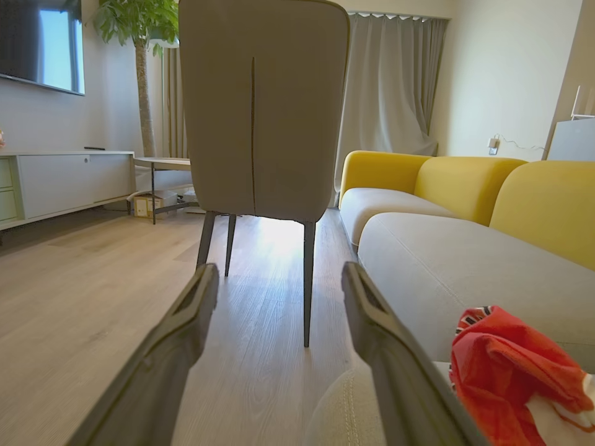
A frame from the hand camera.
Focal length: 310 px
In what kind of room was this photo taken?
It was taken in a living room with a wood-look floor.
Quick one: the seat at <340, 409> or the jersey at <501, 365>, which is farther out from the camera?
the seat
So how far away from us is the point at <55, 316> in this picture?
37.8 in
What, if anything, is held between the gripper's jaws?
The gripper isn't holding anything; its jaws are open and empty.
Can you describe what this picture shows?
An open gripper faces the back of a chair, with a yellow and grey sofa and a red cloth on the right, and a low cabinet, a screen and a leafy plant on the left.
